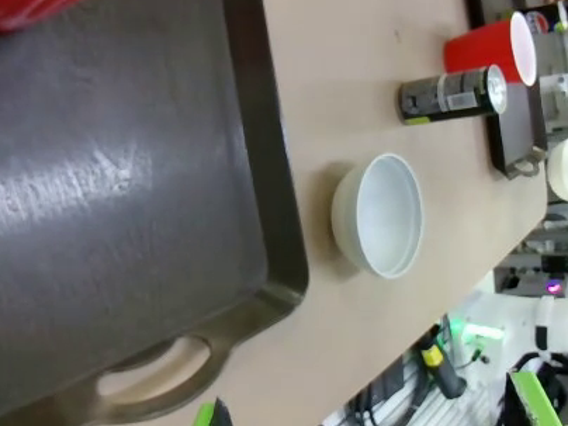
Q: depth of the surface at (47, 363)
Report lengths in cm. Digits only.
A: 27.2
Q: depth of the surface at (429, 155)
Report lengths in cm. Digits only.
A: 59.8
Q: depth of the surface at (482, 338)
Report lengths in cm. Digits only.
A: 96.7
